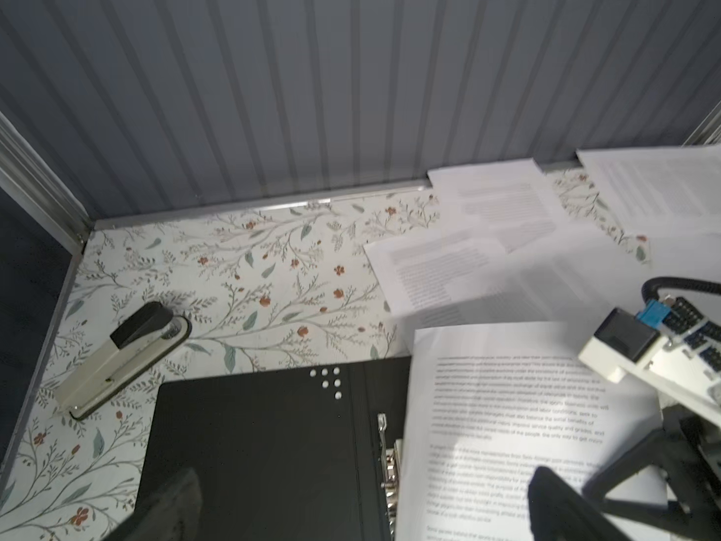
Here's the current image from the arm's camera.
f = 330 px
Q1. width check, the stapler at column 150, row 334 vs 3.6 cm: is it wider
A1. yep

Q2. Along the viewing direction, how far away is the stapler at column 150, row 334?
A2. Depth: 40.9 cm.

